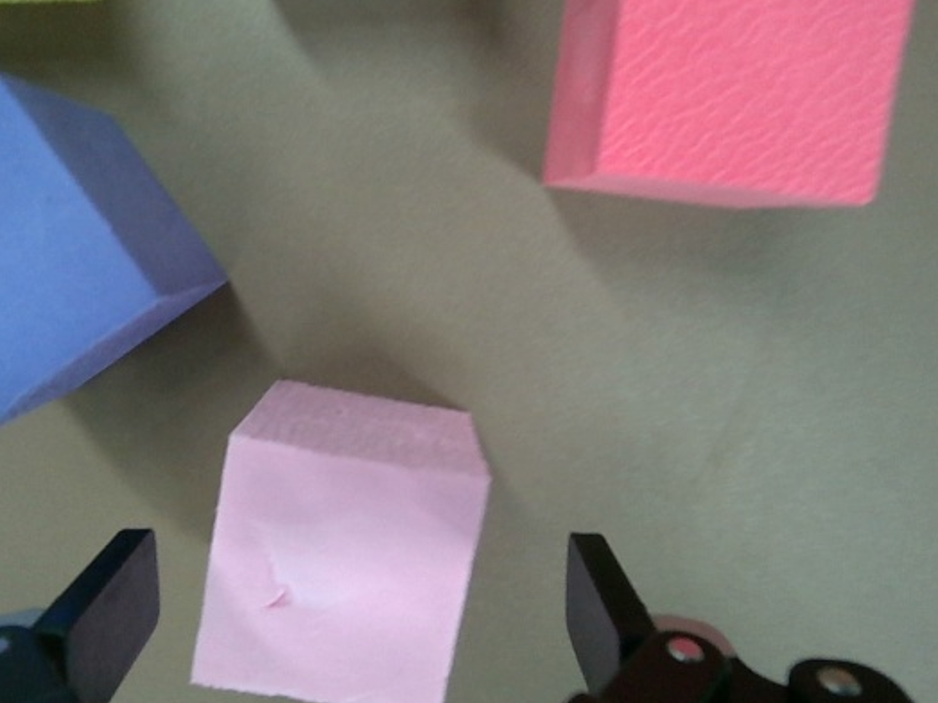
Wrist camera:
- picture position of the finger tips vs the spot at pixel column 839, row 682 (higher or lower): Higher
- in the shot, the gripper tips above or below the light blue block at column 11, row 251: Below
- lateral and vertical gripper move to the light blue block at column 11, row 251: Left by 3 inches, up by 3 inches
